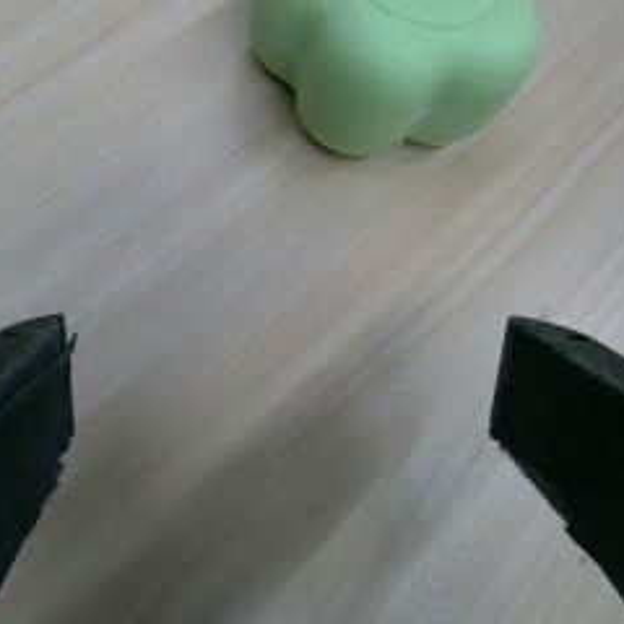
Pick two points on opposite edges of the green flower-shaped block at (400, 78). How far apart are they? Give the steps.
True span ≈ 5.5 cm
Endpoints: (279, 78), (526, 78)
Span in the image = 526 − 279 = 247 px
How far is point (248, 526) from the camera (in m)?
0.119
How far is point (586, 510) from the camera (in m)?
0.076
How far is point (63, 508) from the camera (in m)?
0.116
